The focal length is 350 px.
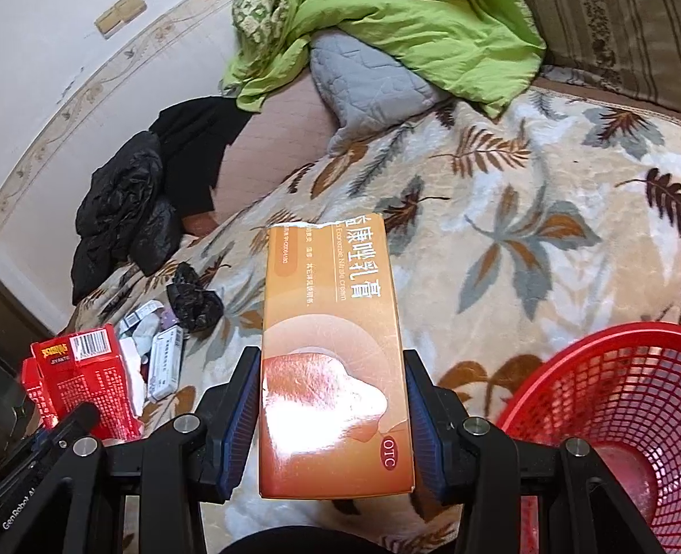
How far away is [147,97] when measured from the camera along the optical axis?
88.3cm

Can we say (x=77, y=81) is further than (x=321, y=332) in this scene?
Yes

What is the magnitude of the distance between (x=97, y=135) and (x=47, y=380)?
1.078 m

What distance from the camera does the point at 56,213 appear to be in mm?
958

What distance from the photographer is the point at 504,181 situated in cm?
36.8

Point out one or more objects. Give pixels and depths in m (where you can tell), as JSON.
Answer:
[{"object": "red basket", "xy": [680, 443]}, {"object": "orange box", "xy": [334, 357], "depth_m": 0.110}]

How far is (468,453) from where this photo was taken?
0.072 meters

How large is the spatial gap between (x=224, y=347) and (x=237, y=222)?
37.8 cm

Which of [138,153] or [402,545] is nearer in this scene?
[402,545]

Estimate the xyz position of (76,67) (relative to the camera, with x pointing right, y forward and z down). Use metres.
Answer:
(-0.847, 0.745, -0.672)

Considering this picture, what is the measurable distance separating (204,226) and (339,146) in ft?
1.291

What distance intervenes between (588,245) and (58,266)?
1542mm

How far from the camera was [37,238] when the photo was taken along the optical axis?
973 millimetres

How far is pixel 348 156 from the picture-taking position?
0.671 metres

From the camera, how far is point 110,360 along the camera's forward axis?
20.6cm

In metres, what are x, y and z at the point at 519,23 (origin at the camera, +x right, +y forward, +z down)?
(0.356, 0.489, -0.487)

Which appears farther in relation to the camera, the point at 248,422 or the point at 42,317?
the point at 42,317

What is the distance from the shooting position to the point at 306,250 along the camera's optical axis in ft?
0.430
